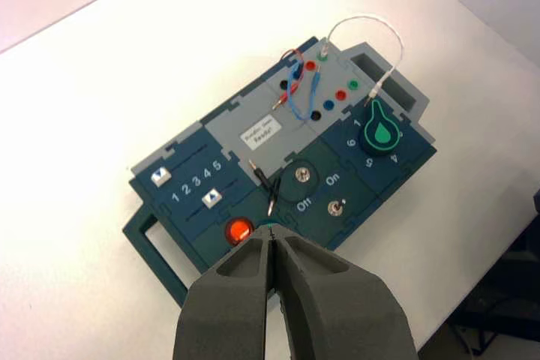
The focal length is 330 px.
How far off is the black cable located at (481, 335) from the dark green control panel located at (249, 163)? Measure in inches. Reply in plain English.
It comes to 23.8 inches.
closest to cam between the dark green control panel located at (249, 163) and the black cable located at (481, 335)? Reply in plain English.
The dark green control panel, by the look of it.
